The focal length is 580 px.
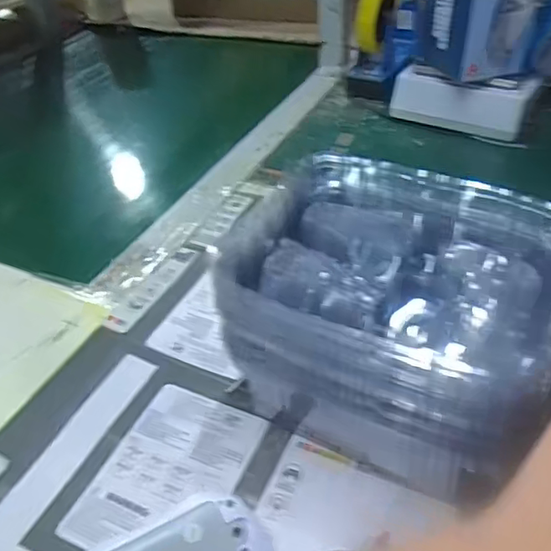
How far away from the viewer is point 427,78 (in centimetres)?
76.5

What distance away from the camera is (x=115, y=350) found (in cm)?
48.1

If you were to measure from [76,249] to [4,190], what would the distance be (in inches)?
10.33

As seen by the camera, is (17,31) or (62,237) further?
(62,237)

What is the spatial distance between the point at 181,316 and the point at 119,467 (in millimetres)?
145

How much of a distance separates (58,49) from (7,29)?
15.5 cm

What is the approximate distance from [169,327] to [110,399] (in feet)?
0.274

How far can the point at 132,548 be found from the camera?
0.315 metres

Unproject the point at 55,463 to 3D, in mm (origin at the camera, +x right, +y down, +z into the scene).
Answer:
(-152, 129, 410)

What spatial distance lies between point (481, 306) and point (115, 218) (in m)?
1.406

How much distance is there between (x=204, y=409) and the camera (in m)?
0.446

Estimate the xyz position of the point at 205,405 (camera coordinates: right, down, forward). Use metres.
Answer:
(-0.053, 0.099, 0.449)

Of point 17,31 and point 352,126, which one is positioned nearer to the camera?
point 352,126

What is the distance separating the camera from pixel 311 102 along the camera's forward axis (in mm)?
873

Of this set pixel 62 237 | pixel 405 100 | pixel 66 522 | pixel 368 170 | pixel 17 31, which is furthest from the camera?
pixel 62 237

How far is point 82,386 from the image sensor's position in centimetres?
45.5

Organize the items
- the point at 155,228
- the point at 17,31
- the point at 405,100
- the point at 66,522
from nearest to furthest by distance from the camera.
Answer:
the point at 66,522
the point at 155,228
the point at 405,100
the point at 17,31

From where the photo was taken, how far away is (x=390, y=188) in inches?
17.23

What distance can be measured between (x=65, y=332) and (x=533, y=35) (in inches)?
25.63

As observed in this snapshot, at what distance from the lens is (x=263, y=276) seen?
0.396m

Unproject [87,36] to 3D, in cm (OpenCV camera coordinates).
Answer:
(-38.2, -48.6, 115.3)

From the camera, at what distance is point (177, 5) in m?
1.245
